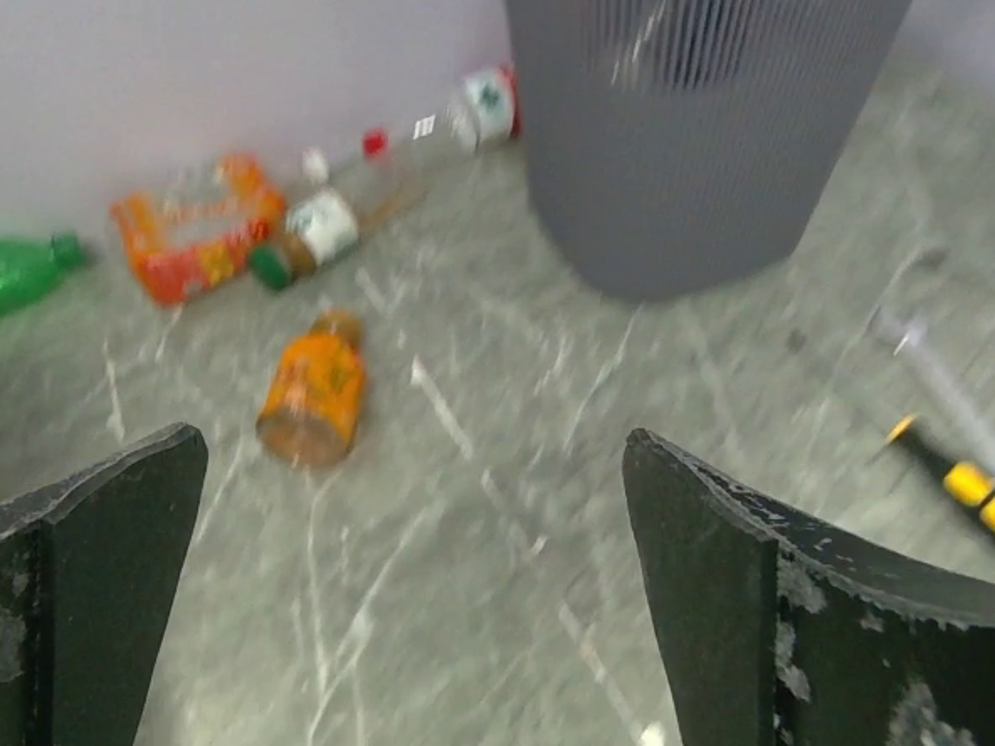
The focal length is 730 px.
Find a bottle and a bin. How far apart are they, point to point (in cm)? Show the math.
Bottle: pixel (311, 407), depth ≈ 47.3 cm
Bin: pixel (698, 51), depth ≈ 39.1 cm
Offset in the image plane ≈ 29.9 cm
Depth offset = 47.3 − 39.1 = 8.2 cm
Total distance = √(offset in the image plane² + depth offset²) = √(29.9² + 8.2²) = 31.0 cm
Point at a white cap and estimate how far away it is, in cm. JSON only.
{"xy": [311, 163], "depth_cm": 66.2}
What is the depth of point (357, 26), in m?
0.655
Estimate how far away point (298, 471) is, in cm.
51.6
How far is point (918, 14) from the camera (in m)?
0.762
